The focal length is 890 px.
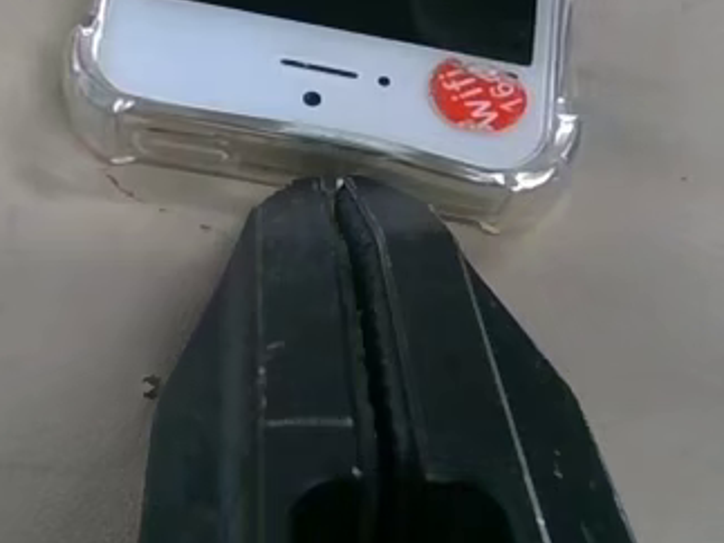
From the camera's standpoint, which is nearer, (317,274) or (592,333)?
(317,274)

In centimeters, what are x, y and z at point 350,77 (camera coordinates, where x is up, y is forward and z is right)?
(2.3, 10.4, -0.1)

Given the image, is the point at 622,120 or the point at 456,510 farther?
the point at 622,120

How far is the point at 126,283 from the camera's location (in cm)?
10.0

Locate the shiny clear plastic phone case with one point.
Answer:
(97, 90)

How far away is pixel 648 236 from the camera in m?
0.111

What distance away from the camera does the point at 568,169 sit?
0.107 metres

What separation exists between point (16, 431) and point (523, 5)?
0.078 meters

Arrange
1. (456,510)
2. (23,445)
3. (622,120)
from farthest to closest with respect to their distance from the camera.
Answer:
(622,120)
(23,445)
(456,510)

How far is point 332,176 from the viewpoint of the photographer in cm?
10.3

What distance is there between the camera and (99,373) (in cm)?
9.5

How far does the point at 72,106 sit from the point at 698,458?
7.9 cm

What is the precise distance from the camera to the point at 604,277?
4.24 inches

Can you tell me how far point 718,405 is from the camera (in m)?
0.102

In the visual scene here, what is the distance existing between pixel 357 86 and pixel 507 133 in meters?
0.018

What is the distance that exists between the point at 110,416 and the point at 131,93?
36mm

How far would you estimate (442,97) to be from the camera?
10.4cm

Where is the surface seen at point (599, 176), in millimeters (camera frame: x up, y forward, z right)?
(12, 114, 29)
